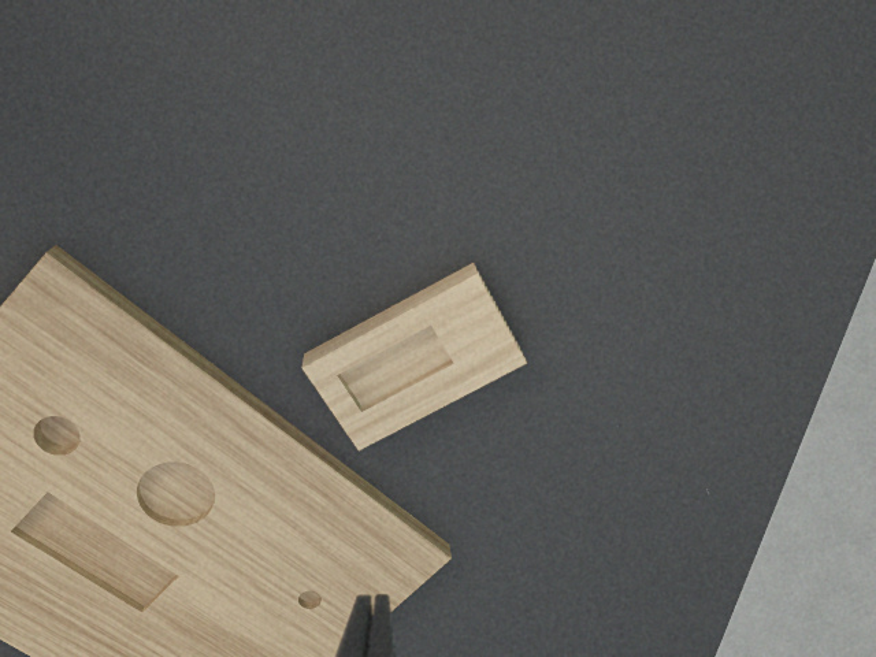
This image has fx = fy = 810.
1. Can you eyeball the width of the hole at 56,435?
~1.8cm.
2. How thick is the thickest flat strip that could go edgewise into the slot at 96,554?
~2.6cm.
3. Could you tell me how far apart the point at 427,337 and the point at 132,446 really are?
~12.6cm.
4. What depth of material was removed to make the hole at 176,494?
~0.5cm.
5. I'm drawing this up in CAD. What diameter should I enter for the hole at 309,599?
~1.0cm.
